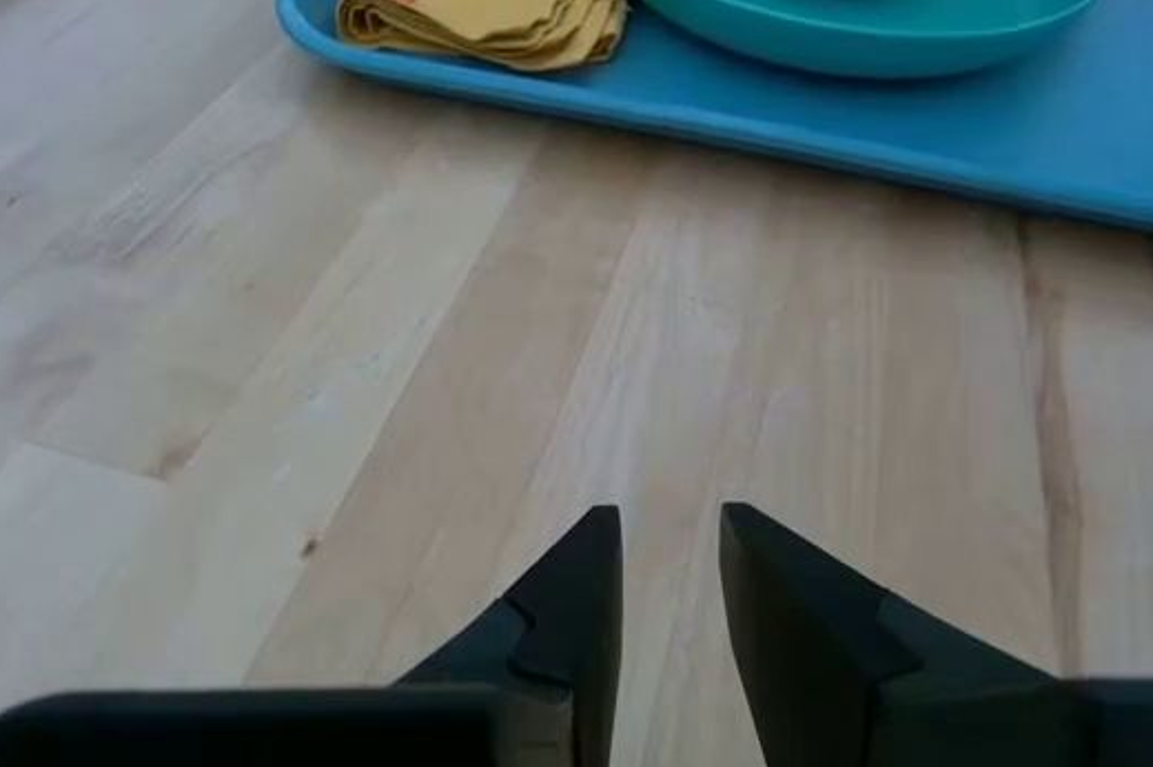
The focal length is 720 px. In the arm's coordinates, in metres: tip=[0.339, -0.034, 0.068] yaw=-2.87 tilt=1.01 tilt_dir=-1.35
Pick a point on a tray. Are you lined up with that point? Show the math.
Tray: pixel (1131, 129)
Spot straight below the gripper: (612, 683)
Gap right in the picture ≈ 0.226 m
Gap up in the picture ≈ 0.232 m
Picture right, in the arm's axes = (cos(yaw), sin(yaw)) = (cos(-2.87), sin(-2.87)) = (-0.963, -0.268)
Picture up, in the arm's axes = (-sin(yaw), cos(yaw)) = (0.268, -0.963)
Move = gap right * picture right + gap up * picture up = 0.226 * (-0.963, -0.268) + 0.232 * (0.268, -0.963) = (-0.155, -0.284) m
Target = tip + move = (0.339, -0.034) + (-0.155, -0.284) = (0.184, -0.318) m
Distance to move = sqrt((-0.155)^2 + (-0.284)^2) = 0.324 m
Lined up (within 0.02 m)? 0.324 >= 0.02, so no
